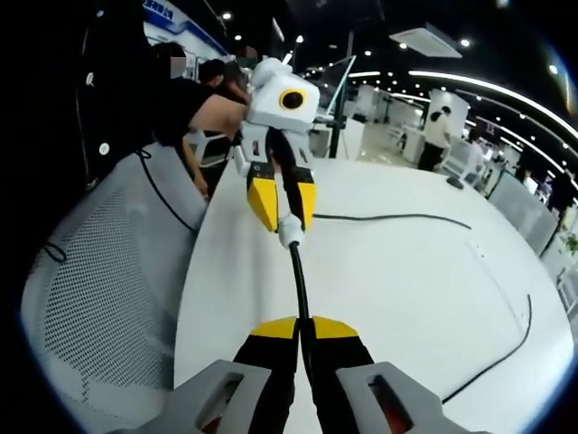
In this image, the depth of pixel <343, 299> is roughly 8.7 inches.
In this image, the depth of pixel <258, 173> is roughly 6.6 inches.
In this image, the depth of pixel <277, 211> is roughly 6.4 inches.
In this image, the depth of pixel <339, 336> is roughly 3.1 inches.
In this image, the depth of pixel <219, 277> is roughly 9.2 inches.
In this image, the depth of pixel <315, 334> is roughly 3.4 inches.
